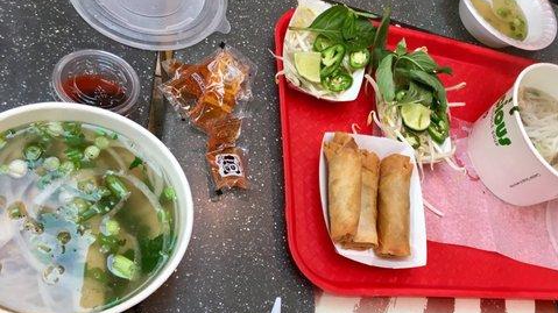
the fried spring roll near (344, 186) - width - 3 cm
the paper boat of spring rolls near (375, 207) major axis length - 13 cm
the fried spring roll near (344, 186) length estimate - 9 cm
distance from the paper boat of spring rolls near (375, 207) to the fried spring roll near (344, 186) - 5 cm
estimated depth of the paper boat of spring rolls near (375, 207) - 84 cm
